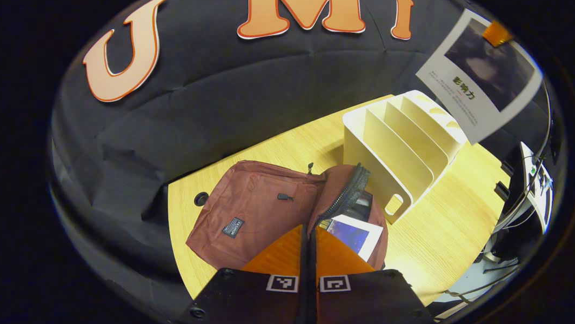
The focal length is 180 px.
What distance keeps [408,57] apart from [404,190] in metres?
0.613

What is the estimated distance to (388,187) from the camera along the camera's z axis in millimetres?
301

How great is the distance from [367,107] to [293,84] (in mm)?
214

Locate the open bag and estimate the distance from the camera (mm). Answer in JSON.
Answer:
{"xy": [262, 210], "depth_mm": 353}

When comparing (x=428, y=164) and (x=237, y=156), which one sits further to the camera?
(x=237, y=156)

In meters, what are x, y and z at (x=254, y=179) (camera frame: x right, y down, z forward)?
(-0.078, 0.046, 0.402)

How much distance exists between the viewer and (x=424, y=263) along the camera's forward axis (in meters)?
0.230

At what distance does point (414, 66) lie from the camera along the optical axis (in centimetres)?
48.4

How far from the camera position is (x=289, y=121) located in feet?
1.795

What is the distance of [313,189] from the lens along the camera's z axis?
1.200 ft

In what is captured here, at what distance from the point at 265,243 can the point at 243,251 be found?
0.051 metres

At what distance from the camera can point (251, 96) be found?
41.4 cm

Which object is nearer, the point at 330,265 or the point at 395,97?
the point at 330,265

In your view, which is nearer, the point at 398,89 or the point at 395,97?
the point at 395,97

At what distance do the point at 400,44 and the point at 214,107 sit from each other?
65.0 centimetres

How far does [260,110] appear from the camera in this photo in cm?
46.4

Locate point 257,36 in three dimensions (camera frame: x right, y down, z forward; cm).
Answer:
(-7.5, -31.0, 28.0)

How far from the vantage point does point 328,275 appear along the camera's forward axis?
7.1 centimetres
